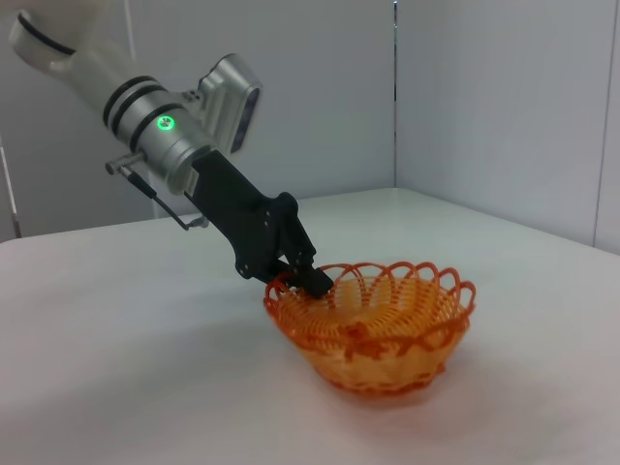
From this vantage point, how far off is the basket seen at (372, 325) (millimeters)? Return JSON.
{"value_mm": 417}

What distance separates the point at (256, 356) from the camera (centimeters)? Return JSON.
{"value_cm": 41.3}

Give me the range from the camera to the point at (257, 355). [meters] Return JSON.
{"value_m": 0.416}

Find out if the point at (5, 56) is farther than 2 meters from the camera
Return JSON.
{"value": false}

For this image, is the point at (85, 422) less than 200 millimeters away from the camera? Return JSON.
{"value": false}

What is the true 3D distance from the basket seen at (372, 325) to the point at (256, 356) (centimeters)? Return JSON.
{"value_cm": 8.5}

